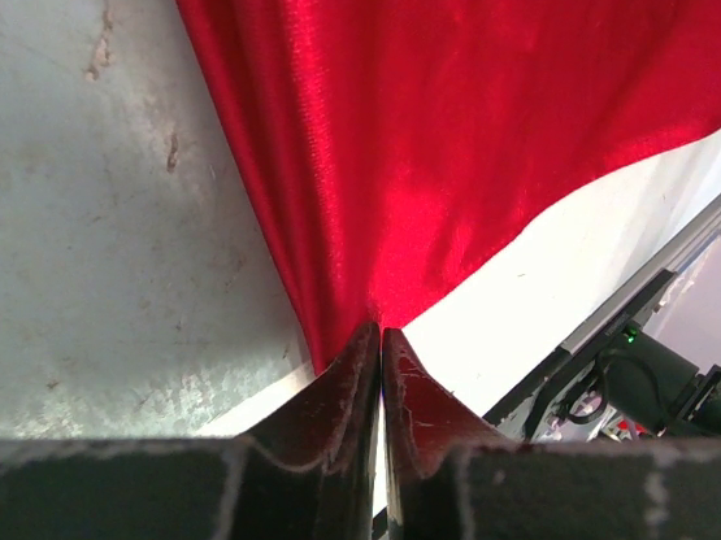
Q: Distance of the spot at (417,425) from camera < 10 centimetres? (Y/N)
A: Y
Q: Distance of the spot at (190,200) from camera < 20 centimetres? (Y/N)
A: Y
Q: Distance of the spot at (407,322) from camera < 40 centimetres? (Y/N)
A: Y
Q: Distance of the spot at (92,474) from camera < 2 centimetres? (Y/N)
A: N
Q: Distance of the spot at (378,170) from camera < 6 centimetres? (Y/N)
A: N
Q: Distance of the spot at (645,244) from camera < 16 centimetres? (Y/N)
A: N
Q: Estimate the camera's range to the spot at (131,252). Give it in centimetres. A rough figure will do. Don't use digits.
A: nine centimetres
